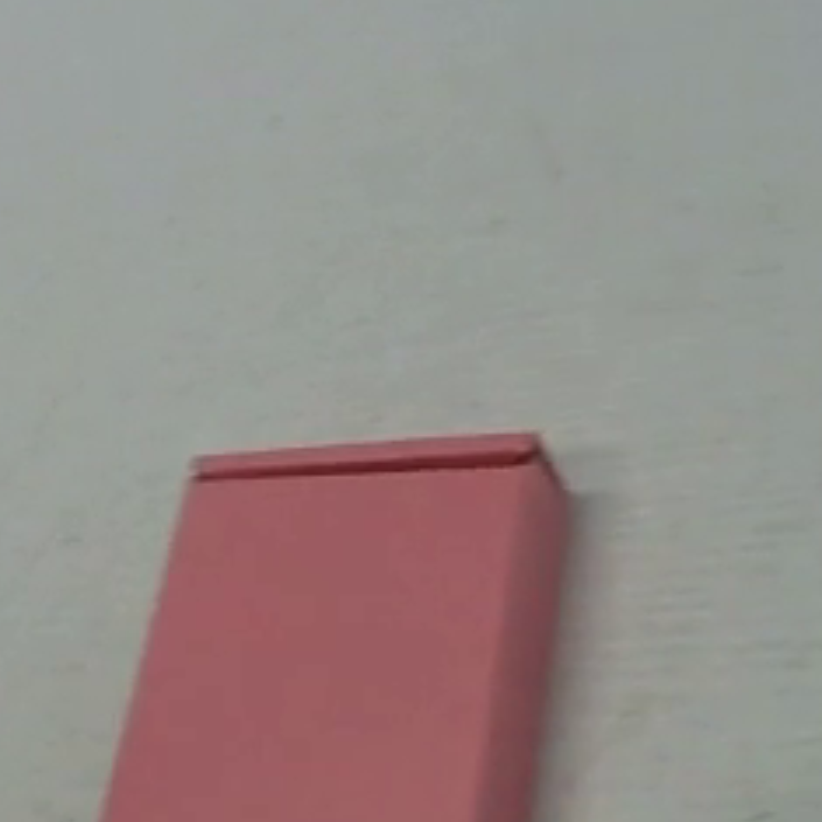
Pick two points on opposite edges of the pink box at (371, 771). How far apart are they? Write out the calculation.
Real size ≈ 8.1 cm
Opposite edges: (125, 738), (534, 793)
Size in pixels = √((534 - 125)² + (793 - 738)²) = 413 px
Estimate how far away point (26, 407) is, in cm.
35.5
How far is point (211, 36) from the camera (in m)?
0.396
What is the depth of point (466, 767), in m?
0.242
